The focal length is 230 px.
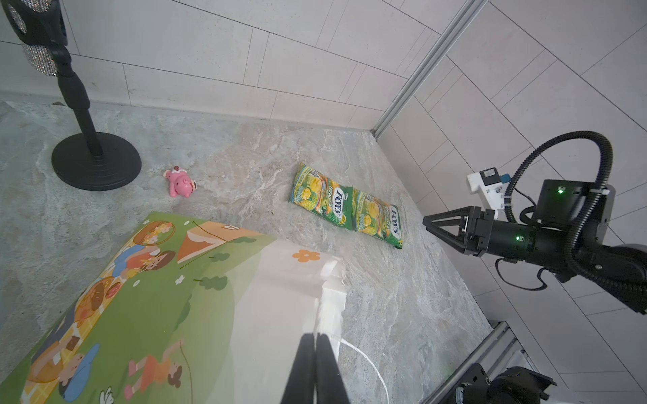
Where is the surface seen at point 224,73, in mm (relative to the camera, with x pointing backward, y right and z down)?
(-520, -205, -306)

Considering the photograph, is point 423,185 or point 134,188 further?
point 423,185

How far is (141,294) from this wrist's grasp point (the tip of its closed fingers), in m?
0.223

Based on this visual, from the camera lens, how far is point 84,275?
12.32 inches

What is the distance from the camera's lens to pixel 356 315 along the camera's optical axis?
0.464 meters

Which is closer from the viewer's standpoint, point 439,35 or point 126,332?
point 126,332

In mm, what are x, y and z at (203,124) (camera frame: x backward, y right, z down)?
(-539, -263, -204)

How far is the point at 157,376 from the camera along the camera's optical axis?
7.08 inches

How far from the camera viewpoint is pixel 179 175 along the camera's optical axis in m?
0.421

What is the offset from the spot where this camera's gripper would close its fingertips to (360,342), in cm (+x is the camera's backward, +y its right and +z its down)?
(-34.5, 9.3, 18.1)

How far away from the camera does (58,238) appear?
0.320 m

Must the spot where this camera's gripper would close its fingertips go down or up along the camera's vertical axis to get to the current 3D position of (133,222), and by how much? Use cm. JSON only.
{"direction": "up", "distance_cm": 4.0}

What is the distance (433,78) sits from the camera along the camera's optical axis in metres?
0.732

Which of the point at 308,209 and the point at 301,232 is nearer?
the point at 301,232

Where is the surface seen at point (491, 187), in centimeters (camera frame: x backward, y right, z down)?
(-41.5, 33.1, -4.8)

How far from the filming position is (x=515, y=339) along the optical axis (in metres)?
0.646

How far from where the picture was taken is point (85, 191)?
36.4 cm

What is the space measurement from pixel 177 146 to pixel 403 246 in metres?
0.609

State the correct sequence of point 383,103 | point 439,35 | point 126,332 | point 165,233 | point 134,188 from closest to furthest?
point 126,332 → point 165,233 → point 134,188 → point 439,35 → point 383,103

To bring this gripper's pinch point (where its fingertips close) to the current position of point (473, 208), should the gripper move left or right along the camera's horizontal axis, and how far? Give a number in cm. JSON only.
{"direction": "right", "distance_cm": 28.4}

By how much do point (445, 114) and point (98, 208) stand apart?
89.5 centimetres

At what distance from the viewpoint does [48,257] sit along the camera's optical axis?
30.6cm

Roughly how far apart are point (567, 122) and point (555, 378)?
0.607 meters

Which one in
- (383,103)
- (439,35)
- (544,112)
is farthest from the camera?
(383,103)

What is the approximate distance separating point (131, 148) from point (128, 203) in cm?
10.4

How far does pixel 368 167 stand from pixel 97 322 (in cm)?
71.0

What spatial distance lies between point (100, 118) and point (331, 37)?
52.1cm
